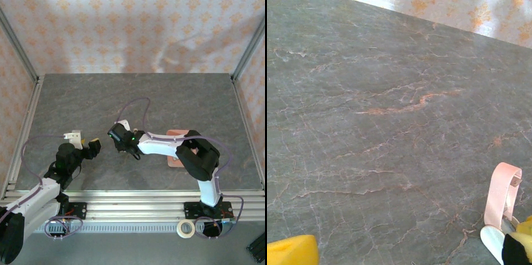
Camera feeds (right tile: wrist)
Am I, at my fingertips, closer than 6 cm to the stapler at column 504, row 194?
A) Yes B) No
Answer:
B) No
